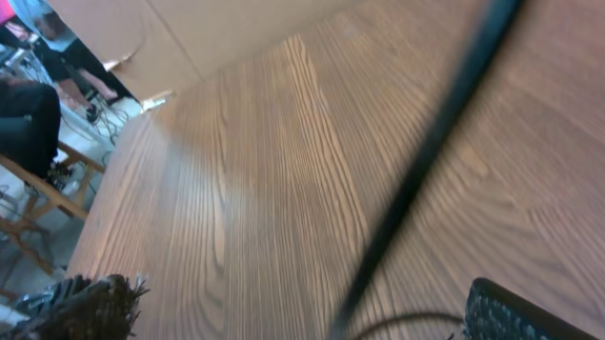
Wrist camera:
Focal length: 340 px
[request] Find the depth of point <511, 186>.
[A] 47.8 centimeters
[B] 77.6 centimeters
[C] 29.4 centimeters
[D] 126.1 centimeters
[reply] C
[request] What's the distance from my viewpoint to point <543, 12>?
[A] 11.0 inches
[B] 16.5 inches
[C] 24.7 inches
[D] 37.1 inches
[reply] B
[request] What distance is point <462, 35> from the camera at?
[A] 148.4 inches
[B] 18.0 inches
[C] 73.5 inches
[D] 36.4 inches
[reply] B
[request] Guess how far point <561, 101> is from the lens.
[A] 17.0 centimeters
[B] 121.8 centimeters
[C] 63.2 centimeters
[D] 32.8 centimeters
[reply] D
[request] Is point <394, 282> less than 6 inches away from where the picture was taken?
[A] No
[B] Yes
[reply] A
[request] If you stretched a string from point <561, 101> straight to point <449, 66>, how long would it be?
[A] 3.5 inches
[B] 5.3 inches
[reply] B
